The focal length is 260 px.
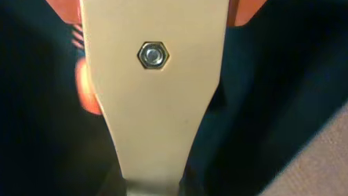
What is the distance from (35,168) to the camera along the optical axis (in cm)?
17.5

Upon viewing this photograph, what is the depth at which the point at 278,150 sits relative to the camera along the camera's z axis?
0.719 feet

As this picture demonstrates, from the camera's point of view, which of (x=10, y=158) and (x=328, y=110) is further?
(x=328, y=110)

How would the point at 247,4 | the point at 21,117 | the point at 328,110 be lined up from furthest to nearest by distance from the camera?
the point at 328,110 > the point at 21,117 > the point at 247,4

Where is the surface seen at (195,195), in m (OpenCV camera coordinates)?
(0.006, 0.026, 0.069)

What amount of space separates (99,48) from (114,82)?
1.0 cm

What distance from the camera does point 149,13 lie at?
66 millimetres

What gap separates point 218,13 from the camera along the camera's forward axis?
0.225 feet

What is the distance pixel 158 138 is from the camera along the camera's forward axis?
3.02 inches

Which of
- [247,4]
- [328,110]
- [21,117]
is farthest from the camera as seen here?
[328,110]

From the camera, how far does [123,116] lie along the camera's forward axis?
74mm

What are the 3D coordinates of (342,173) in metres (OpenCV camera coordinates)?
(0.148, 0.066, 0.240)

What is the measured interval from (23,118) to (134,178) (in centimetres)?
12.4

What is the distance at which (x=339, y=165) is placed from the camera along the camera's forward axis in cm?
23.7

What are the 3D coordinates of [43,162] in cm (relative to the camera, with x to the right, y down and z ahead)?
(-9.3, 4.6, 17.5)

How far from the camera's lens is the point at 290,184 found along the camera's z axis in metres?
0.229

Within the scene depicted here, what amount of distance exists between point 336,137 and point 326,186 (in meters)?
0.046

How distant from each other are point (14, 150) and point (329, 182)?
259 millimetres

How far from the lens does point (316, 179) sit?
23.5 cm

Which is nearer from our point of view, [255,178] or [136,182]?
[136,182]

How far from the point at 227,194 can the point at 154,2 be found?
0.621 feet

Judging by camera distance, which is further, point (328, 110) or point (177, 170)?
point (328, 110)

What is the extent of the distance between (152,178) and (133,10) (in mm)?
51
